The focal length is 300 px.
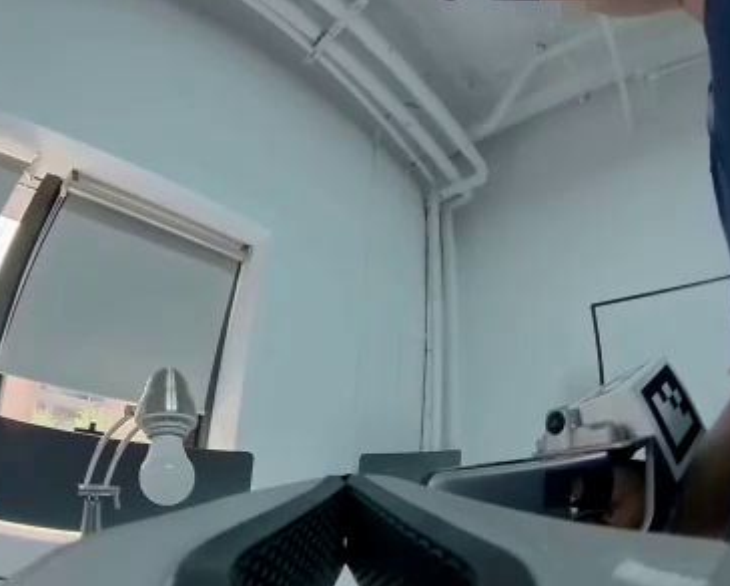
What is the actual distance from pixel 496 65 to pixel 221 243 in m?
2.284

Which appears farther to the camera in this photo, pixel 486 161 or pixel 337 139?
pixel 486 161

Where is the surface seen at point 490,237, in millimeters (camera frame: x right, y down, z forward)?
(844, -384, 1981)

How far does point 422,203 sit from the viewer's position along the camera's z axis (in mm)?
2098

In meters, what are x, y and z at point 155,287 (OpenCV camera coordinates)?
(-0.719, -0.033, 0.919)

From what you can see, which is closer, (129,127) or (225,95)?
(129,127)

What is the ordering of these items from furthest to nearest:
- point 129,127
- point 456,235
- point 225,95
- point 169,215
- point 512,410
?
point 456,235 → point 512,410 → point 225,95 → point 169,215 → point 129,127

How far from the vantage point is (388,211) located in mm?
1735

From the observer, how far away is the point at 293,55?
140.4 cm

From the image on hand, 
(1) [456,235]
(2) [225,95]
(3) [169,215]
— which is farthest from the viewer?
(1) [456,235]

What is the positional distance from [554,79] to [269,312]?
259.2 centimetres

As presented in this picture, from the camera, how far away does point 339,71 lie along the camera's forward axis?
1.441 meters

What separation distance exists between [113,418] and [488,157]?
9.090 feet

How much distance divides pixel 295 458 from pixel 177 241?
894 mm

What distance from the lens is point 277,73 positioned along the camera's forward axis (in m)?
1.356

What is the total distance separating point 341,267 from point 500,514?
1289 mm

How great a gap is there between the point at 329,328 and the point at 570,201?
1.692 metres

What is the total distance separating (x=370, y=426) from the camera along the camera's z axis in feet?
4.056

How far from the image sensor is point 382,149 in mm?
1882

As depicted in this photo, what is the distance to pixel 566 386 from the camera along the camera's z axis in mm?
1365

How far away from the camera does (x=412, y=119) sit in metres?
1.672

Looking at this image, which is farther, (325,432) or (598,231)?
(598,231)

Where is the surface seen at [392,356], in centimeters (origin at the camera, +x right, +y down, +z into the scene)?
(13.5, 30.9, 145.9)
